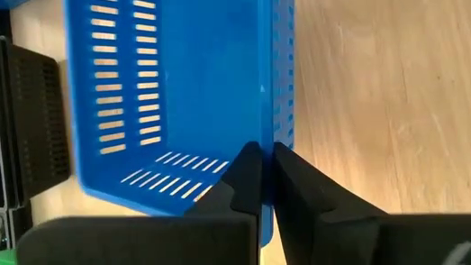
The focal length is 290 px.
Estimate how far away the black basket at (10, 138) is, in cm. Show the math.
Real span: about 14.5 cm
Edges: (11, 44), (11, 208)
Apparent span = 208 - 44 = 164 px
Distance from the camera = focal length * real span / apparent span = 290 * 14.5 / 164 = 25.6 cm
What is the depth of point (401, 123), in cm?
16.3
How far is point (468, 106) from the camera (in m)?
0.148
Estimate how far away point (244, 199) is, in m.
0.064
